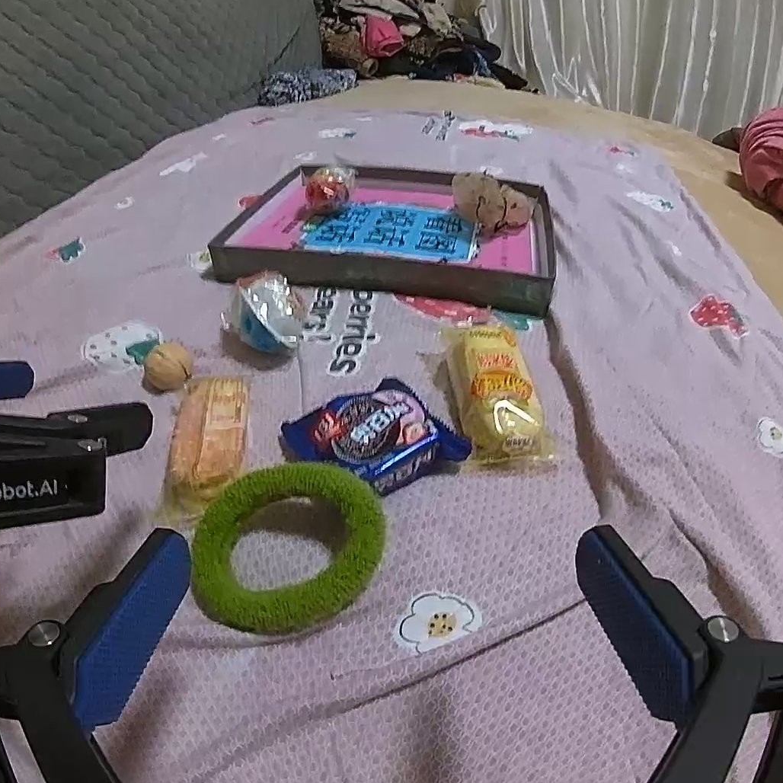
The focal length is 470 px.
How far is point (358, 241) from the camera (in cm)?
44.0
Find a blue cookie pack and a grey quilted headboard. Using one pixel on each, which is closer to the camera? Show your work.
Blue cookie pack: pixel (380, 436), depth ~ 22.4 cm
Grey quilted headboard: pixel (79, 58), depth ~ 57.8 cm
Compare the depths: 22.4 < 57.8
Closer: blue cookie pack
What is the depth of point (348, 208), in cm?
50.6
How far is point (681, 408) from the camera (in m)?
0.262
